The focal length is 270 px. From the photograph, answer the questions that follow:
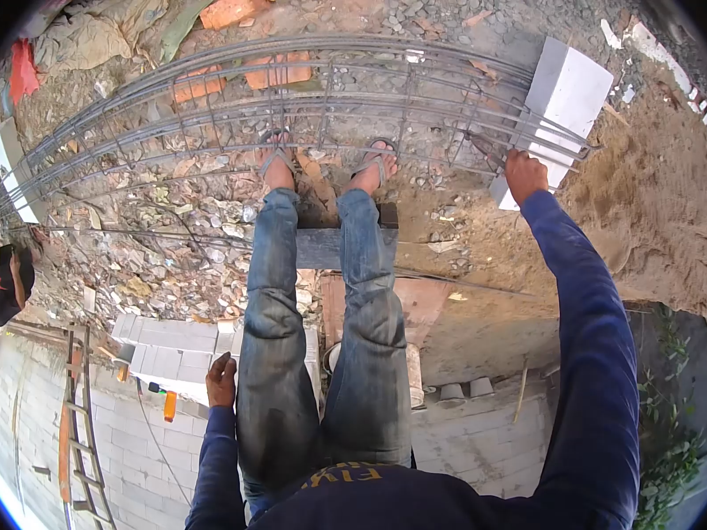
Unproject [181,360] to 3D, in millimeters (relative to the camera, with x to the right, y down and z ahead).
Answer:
(-942, 505, 1197)

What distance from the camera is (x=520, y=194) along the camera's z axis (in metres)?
0.426

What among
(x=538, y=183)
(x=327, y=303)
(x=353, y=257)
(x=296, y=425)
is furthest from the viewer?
(x=327, y=303)

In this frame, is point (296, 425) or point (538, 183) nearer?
point (538, 183)

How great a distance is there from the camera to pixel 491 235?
0.992 meters

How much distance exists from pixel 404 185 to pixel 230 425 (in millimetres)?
805

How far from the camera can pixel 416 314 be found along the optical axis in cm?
130.8

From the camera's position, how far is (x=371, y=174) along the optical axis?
29.40 inches

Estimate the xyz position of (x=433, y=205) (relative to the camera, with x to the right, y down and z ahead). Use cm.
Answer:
(27.6, -21.0, 90.3)

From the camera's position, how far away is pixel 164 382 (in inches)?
43.73

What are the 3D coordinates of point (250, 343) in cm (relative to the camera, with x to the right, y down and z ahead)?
(-21.1, 15.9, 51.3)

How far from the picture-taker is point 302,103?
1.650 ft

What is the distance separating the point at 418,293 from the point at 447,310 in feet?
0.711

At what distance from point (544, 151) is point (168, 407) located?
2131 mm

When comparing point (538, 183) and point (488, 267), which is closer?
point (538, 183)

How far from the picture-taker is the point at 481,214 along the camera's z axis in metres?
0.931

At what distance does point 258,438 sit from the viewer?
392 millimetres

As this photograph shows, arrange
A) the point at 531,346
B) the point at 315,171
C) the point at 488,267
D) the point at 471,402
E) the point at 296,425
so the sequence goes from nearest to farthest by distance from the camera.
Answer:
the point at 296,425, the point at 315,171, the point at 488,267, the point at 531,346, the point at 471,402

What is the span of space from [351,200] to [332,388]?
19.26 inches

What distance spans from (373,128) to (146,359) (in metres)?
1.554

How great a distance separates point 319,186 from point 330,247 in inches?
7.99

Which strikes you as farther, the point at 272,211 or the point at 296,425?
the point at 272,211

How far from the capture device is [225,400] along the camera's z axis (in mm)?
442
